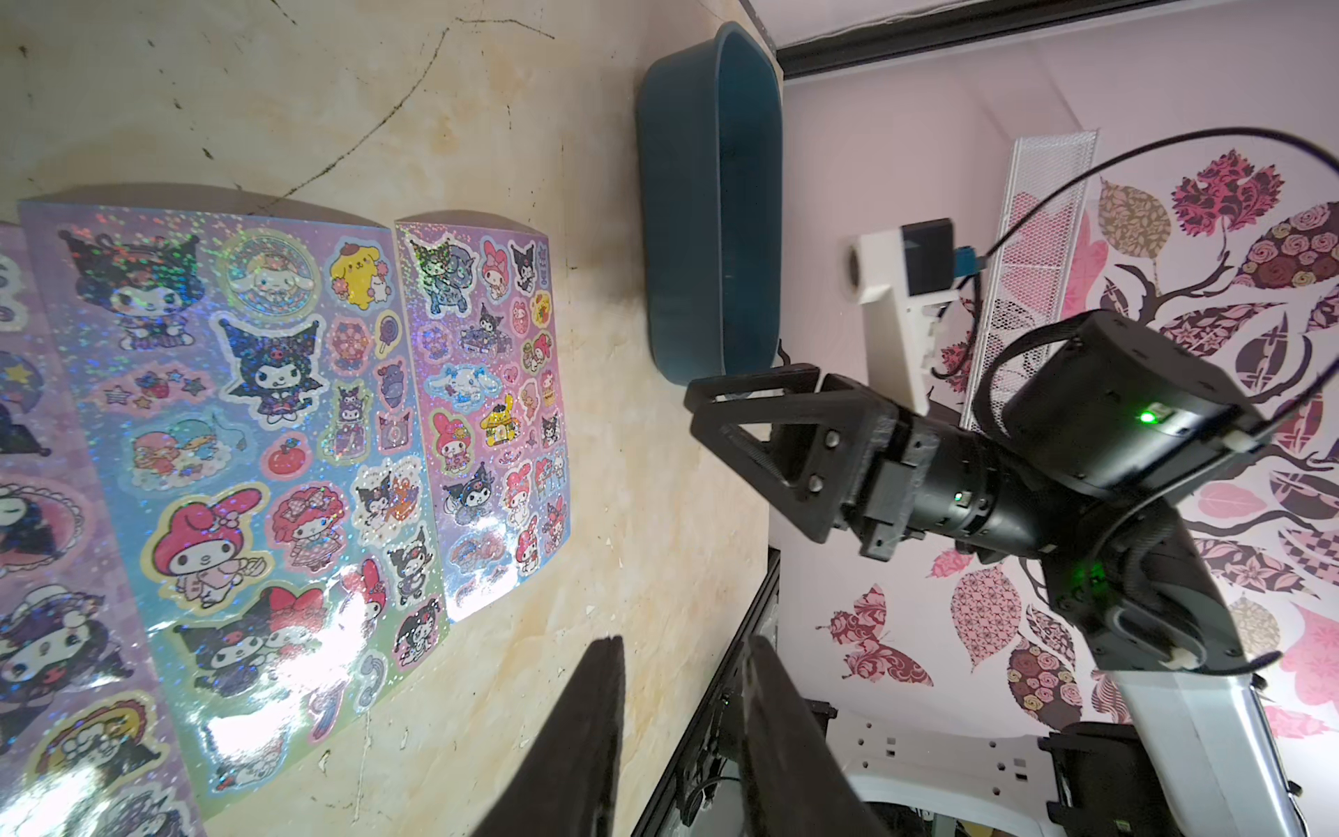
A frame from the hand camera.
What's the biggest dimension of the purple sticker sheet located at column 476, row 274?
Looks like 16.7 centimetres.
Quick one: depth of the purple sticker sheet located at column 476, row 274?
Roughly 20.7 centimetres.
